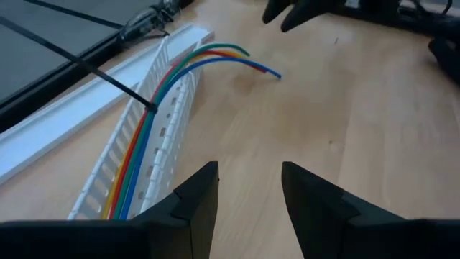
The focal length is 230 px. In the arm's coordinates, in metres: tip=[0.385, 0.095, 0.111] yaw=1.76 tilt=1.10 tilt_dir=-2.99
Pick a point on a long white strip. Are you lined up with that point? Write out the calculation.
Long white strip: at (29, 139)
Where the gripper would land if it went straight down: (234, 247)
Offset right in the picture ≈ -0.218 m
Offset up in the picture ≈ 0.100 m
Picture right, in the arm's axes = (cos(yaw), sin(yaw)) = (cos(1.76), sin(1.76)) = (-0.188, 0.982)
Picture up, in the arm's axes = (-sin(yaw), cos(yaw)) = (-0.982, -0.188)
Move = offset right × picture right + offset up × picture up = -0.218 × (-0.188, 0.982) + 0.100 × (-0.982, -0.188) = (-0.057, -0.233) m
Goal = tip + move = (0.385, 0.095) + (-0.057, -0.233) = (0.328, -0.138) m
Length of the move = √((-0.057)² + (-0.233)²) = 0.240 m
Lined up (within 0.02 m)? 0.240 ≥ 0.02, so no
